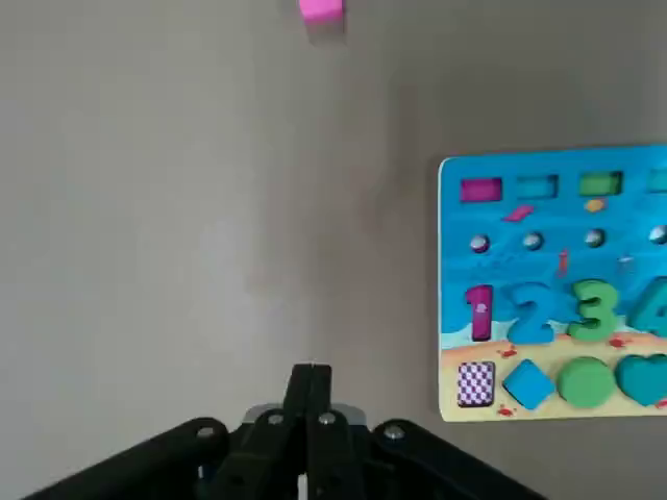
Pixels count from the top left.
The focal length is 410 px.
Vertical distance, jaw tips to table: 11.0 cm
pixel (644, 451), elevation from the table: 0.0 cm
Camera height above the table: 25.0 cm
